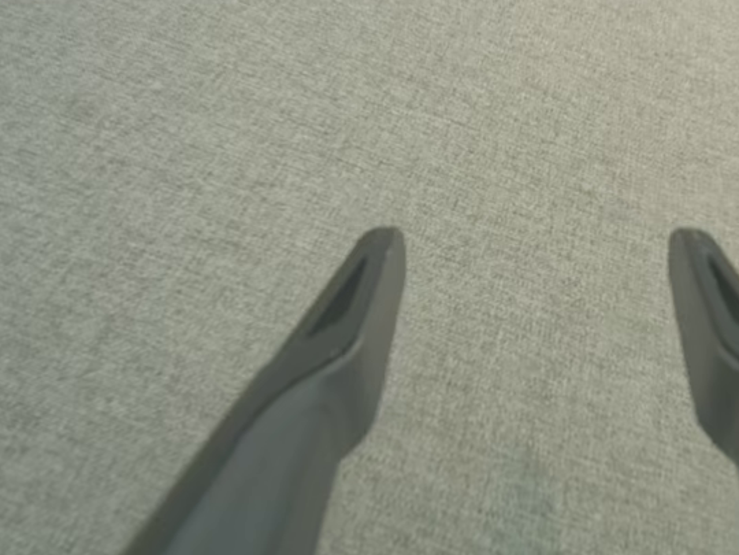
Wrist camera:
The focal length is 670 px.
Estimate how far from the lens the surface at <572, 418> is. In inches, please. 5.9
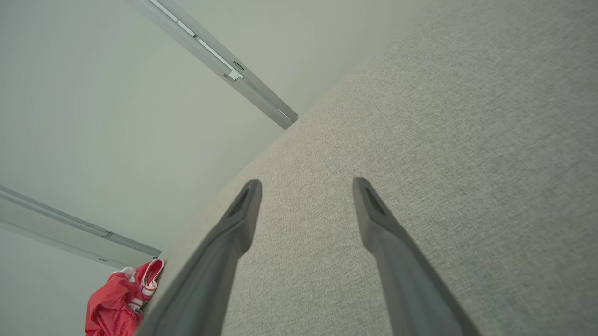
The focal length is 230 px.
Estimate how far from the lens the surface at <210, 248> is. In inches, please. 2.8
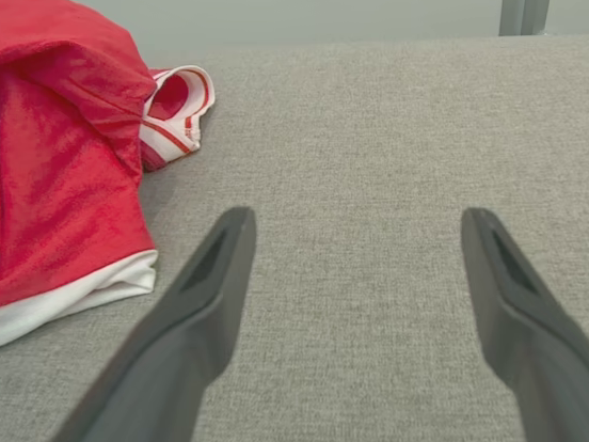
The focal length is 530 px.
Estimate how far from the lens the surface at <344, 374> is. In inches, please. 7.5
